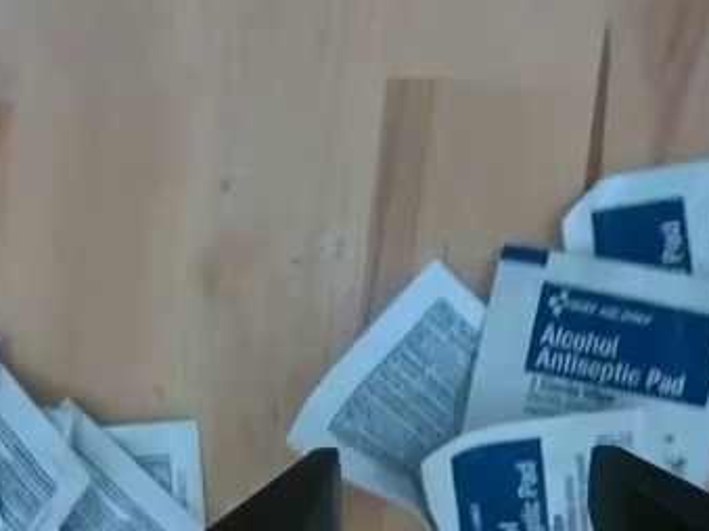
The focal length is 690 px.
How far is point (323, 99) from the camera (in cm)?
14.7
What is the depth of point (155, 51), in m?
0.151
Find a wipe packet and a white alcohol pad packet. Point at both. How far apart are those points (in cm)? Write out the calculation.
Wipe packet: at (613, 333), depth ≈ 13.7 cm
White alcohol pad packet: at (385, 406), depth ≈ 14.2 cm
Offset across the image ≈ 4.8 cm
Depth offset = 14.2 − 13.7 = 0.5 cm
Distance = √(offset across the image² + depth offset²) = √(4.8² + 0.5²) = 4.8 cm
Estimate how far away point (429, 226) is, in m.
0.145
